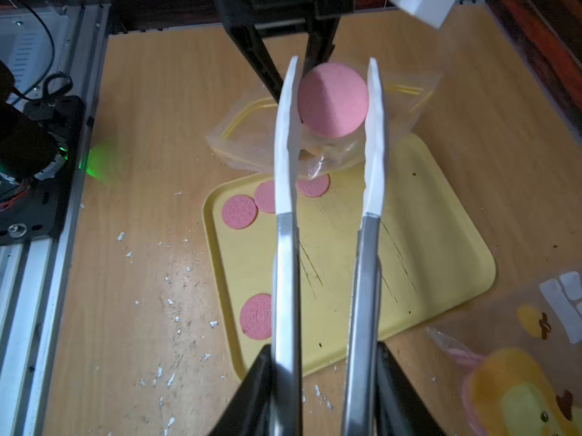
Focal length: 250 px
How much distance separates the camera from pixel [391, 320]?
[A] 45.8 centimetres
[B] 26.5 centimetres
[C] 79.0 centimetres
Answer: B
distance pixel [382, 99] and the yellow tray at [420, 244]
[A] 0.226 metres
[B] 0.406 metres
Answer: A
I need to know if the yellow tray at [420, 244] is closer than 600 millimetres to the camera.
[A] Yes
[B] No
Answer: A
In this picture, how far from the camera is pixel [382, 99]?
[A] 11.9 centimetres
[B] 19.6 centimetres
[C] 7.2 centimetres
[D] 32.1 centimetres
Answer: A
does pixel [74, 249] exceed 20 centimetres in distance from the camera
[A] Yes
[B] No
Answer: A
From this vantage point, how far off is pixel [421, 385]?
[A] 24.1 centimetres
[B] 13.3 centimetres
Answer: A
